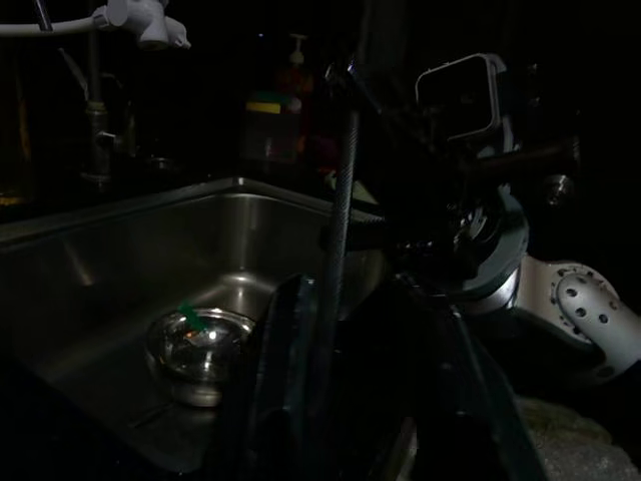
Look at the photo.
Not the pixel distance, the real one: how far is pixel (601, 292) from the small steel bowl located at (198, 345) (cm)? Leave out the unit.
47.2
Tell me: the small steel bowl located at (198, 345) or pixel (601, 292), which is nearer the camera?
pixel (601, 292)
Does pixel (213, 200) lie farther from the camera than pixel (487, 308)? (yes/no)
yes
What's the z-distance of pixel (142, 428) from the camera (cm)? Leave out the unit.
46.4
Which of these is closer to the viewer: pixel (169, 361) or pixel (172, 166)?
pixel (169, 361)
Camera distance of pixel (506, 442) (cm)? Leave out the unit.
6.3
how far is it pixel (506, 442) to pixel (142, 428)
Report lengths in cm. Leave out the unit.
50.2
